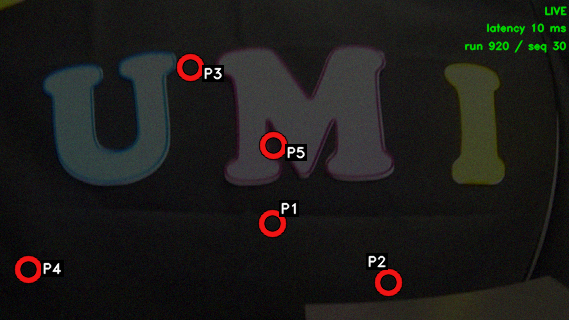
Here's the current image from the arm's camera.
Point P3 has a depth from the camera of 69.8 cm.
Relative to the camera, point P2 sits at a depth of 71.9 cm.
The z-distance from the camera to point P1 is 70.7 cm.
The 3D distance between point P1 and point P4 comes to 63.6 cm.
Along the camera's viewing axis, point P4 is 67.2 cm out.
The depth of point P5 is 70.8 cm.
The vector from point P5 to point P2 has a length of 42.4 cm.
